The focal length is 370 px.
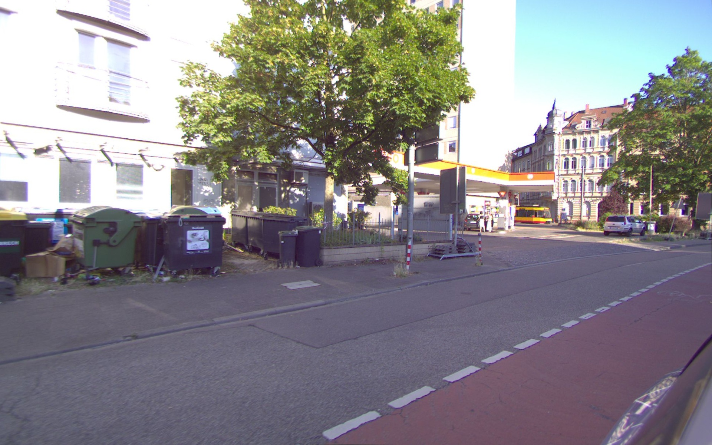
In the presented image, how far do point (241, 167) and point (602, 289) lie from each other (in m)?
13.0

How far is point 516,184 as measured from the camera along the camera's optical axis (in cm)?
2958

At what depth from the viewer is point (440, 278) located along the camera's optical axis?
8.84 meters

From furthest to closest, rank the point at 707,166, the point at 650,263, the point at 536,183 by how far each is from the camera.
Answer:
the point at 707,166 > the point at 536,183 > the point at 650,263

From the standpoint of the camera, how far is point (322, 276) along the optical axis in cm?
864

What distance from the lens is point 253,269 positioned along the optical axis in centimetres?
934

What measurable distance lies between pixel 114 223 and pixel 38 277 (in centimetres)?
181

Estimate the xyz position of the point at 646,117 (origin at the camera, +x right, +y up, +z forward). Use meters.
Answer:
(28.10, 9.25, 35.01)

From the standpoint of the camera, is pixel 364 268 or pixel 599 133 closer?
pixel 364 268

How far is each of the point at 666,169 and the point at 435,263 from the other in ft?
117

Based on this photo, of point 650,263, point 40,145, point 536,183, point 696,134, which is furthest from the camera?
point 696,134

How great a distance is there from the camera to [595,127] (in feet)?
221

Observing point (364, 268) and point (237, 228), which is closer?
point (364, 268)

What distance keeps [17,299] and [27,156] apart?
7.31 meters

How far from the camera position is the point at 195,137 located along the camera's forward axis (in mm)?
10636

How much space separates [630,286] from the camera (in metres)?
8.18

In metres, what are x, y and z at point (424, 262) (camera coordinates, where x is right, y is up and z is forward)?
(2.23, -1.29, 11.17)

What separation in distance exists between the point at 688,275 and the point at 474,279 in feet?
19.4

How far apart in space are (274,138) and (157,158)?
425 centimetres

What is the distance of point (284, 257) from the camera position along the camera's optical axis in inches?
381

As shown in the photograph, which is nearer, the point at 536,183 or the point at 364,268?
the point at 364,268

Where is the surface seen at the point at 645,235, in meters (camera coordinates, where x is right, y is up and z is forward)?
(20.69, -1.16, 25.85)

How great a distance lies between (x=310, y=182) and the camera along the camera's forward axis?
699 inches
